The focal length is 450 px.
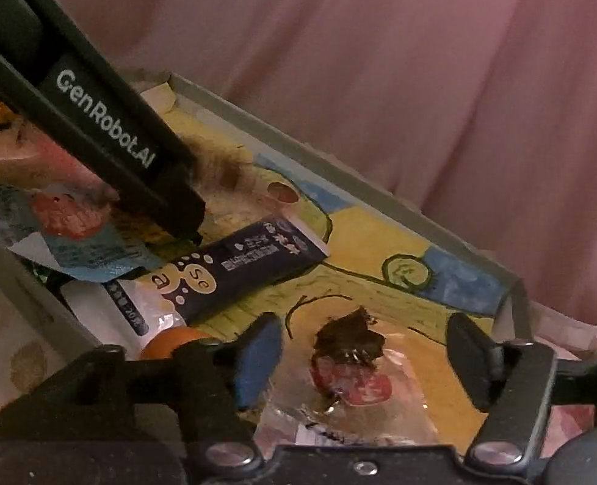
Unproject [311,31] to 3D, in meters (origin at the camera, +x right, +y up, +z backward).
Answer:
(0.009, 0.215, -0.433)

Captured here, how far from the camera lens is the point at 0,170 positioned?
17.9 centimetres

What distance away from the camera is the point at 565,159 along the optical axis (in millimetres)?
392

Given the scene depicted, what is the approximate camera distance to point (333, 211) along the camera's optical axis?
33.9cm

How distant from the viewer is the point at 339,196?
1.156ft

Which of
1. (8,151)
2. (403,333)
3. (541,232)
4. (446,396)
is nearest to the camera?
(8,151)

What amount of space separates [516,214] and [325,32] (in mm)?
273

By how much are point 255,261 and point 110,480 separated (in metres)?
0.188

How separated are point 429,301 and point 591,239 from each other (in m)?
0.142

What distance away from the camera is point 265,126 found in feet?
1.220

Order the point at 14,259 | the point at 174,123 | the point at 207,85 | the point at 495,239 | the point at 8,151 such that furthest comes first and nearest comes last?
1. the point at 207,85
2. the point at 495,239
3. the point at 174,123
4. the point at 8,151
5. the point at 14,259

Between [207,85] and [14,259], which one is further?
[207,85]

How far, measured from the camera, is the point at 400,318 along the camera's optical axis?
26.9cm

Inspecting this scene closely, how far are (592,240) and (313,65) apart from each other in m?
0.318

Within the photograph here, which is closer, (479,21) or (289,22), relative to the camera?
(479,21)

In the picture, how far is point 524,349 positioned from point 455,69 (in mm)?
371

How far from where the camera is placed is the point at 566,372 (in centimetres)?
8.5

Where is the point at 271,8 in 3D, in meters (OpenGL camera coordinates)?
(-0.035, 0.247, -0.441)

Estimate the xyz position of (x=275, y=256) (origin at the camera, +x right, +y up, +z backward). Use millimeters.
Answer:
(-13, -8, -257)

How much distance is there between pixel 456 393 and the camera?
22.4 centimetres

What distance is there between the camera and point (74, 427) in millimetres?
63

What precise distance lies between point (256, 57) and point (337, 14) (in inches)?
3.97

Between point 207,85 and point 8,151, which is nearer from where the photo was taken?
point 8,151
